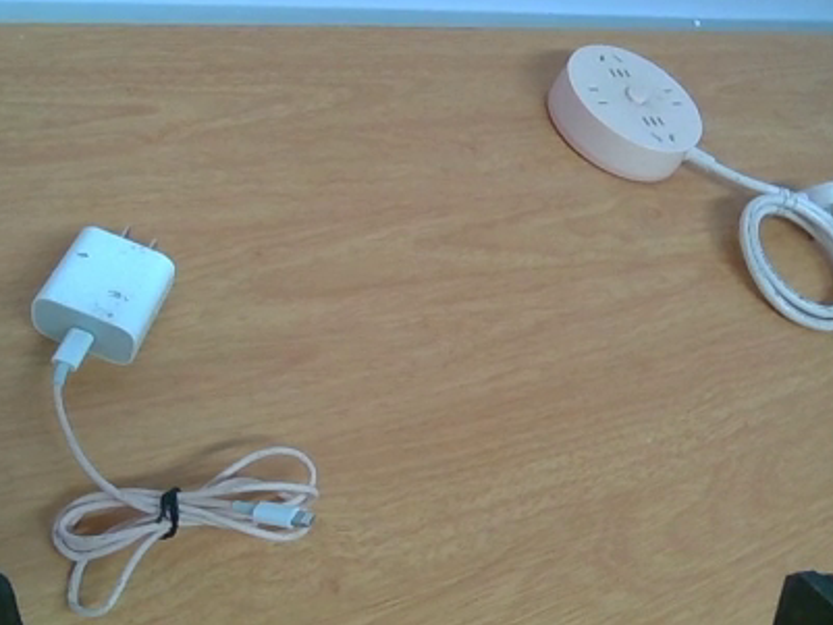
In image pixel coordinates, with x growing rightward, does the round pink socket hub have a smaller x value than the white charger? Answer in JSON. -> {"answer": "no"}
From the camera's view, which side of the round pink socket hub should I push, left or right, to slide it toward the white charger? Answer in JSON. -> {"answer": "right"}
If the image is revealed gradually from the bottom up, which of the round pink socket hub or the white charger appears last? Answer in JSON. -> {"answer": "the round pink socket hub"}
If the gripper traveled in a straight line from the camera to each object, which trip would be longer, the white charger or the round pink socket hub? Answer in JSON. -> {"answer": "the round pink socket hub"}
